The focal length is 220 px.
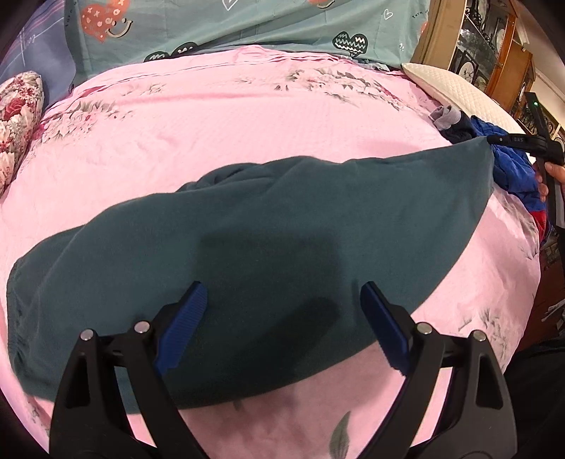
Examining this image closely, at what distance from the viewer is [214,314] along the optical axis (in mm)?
110

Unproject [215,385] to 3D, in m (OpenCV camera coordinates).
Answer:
(-0.036, 0.086, 0.089)

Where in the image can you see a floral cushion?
[18, 109]

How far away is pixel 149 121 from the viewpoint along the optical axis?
0.24m

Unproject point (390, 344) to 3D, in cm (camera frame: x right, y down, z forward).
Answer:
(4.5, 5.0, 7.2)

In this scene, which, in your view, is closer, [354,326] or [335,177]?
[354,326]

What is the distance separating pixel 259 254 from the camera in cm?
13.1

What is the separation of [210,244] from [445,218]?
0.656 feet

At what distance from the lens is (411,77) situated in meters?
0.60

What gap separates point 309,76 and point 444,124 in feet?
1.24

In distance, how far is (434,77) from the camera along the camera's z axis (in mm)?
514

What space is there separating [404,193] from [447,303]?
104mm

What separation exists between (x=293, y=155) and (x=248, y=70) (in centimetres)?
30.6

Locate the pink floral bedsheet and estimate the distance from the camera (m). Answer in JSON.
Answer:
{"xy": [230, 127], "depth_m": 0.241}

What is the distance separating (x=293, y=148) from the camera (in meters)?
0.23

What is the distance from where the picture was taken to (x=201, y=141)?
221 millimetres

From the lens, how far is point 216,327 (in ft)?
0.35

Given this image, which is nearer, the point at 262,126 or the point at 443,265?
the point at 443,265

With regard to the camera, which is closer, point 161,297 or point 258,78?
point 161,297
